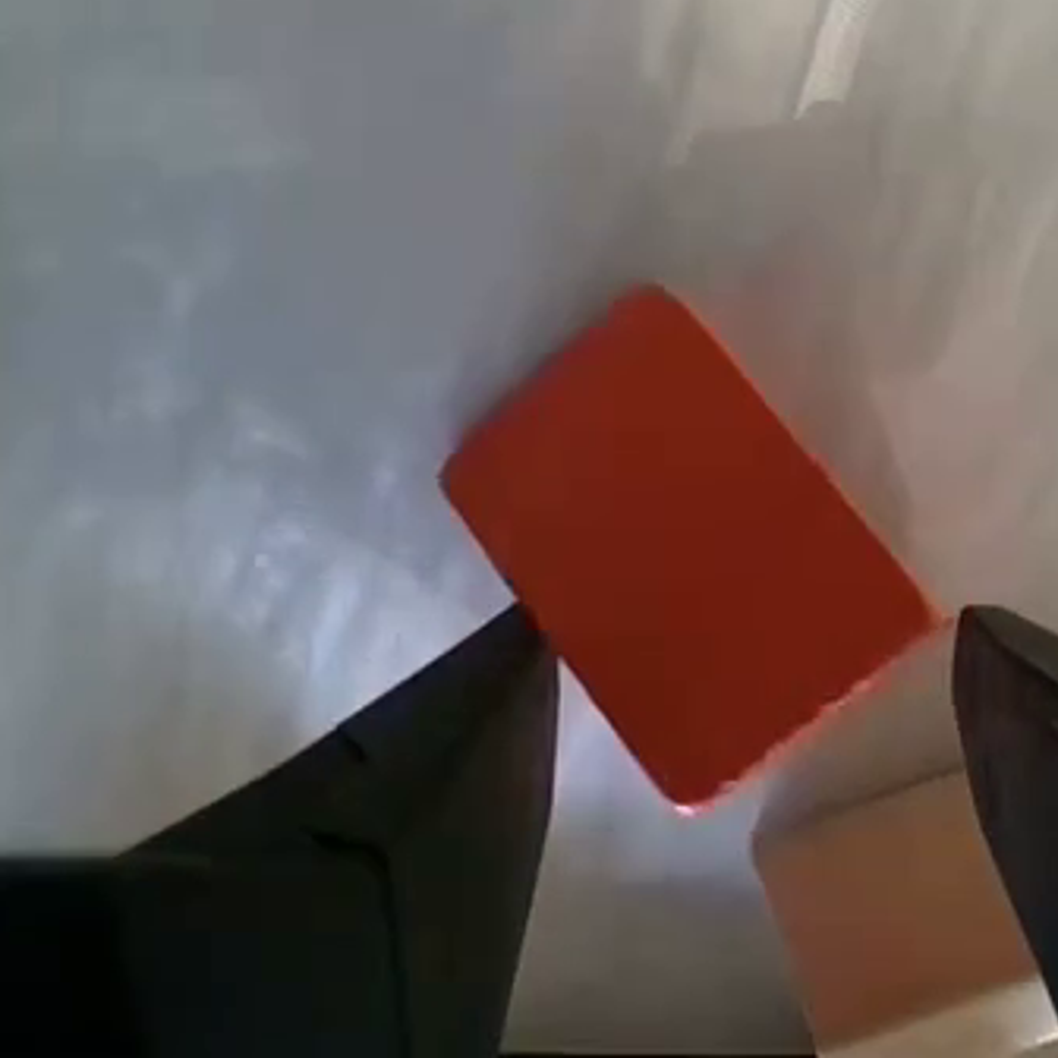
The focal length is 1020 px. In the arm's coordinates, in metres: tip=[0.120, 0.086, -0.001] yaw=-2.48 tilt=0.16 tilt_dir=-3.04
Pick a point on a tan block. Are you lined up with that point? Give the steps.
Tan block: pixel (898, 917)
Spot straight below the gripper: (756, 662)
Gap right in the image ≈ 0.019 m
Gap up in the image ≈ -0.038 m
Image right, in the arm's axes = (cos(yaw), sin(yaw)) = (cos(-2.48), sin(-2.48)) = (-0.789, -0.614)
Image up, in the arm's axes = (-sin(yaw), cos(yaw)) = (0.614, -0.789)
Move = gap right · image right + gap up · image up = 0.019 · (-0.789, -0.614) + (-0.038) · (0.614, -0.789) = (-0.038, 0.018) m
New position = tip + move = (0.120, 0.086) + (-0.038, 0.018) = (0.082, 0.104) m
Distance to move = √((-0.038)² + 0.018²) = 0.042 m
Lined up (within 0.02 m)? 0.042 ≥ 0.02, so no
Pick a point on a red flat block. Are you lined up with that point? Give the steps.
Red flat block: pixel (688, 543)
Spot straight below the gripper: (756, 662)
Gap right in the image ≈ -0.009 m
Gap up in the image ≈ 0.019 m
Image right, in the arm's axes = (cos(yaw), sin(yaw)) = (cos(-2.48), sin(-2.48)) = (-0.789, -0.614)
Image up, in the arm's axes = (-sin(yaw), cos(yaw)) = (0.614, -0.789)
Move = gap right · image right + gap up · image up = -0.009 · (-0.789, -0.614) + 0.019 · (0.614, -0.789) = (0.019, -0.009) m
New position = tip + move = (0.120, 0.086) + (0.019, -0.009) = (0.139, 0.077) m
Distance to move = √(0.019² + (-0.009)²) = 0.021 m
Lined up (within 0.02 m)? 0.021 ≥ 0.02, so no
